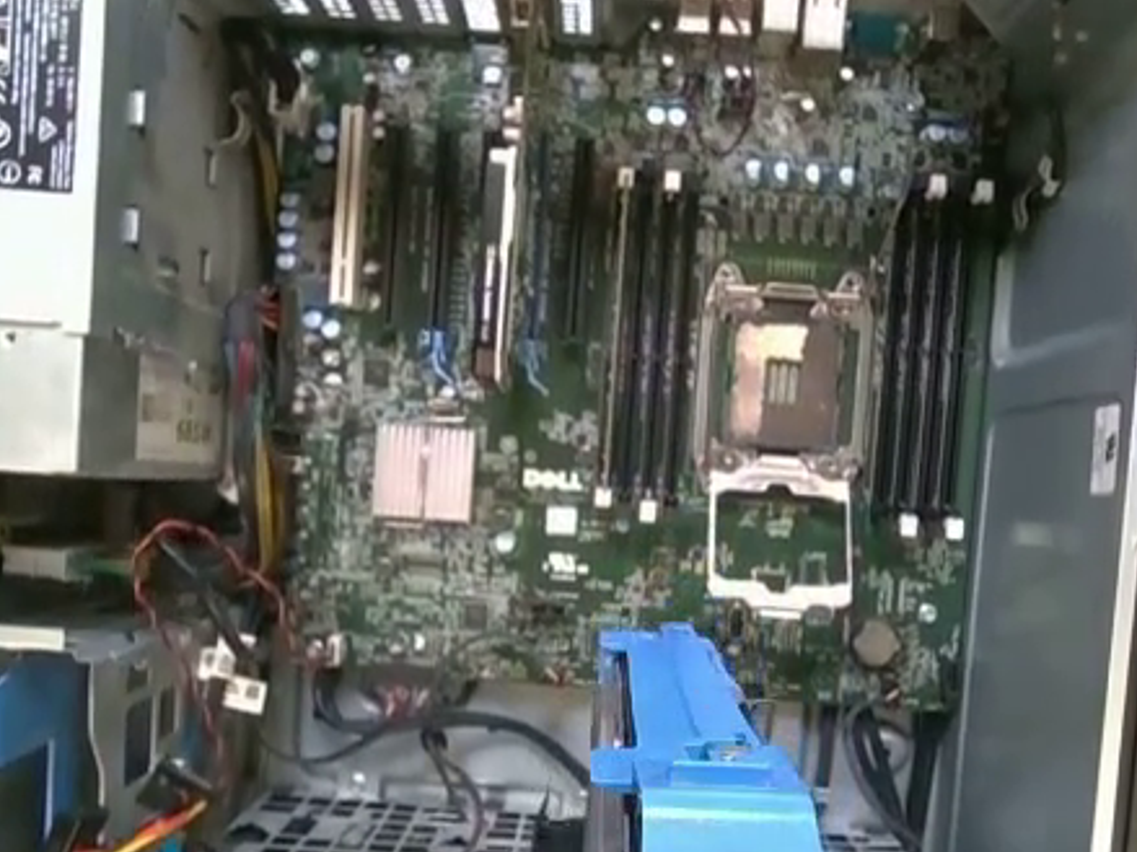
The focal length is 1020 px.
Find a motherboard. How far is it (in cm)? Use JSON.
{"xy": [633, 306], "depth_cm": 45.2}
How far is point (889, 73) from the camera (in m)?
0.448
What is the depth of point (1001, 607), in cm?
43.0
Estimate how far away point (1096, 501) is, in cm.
35.2
